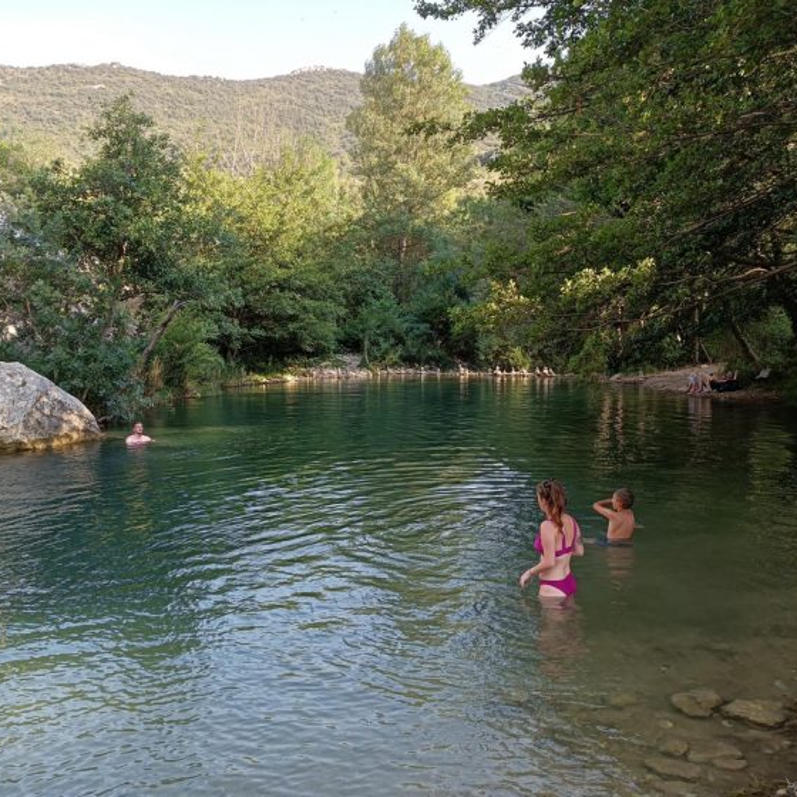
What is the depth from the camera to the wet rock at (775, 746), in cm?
571.1
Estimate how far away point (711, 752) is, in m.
5.676
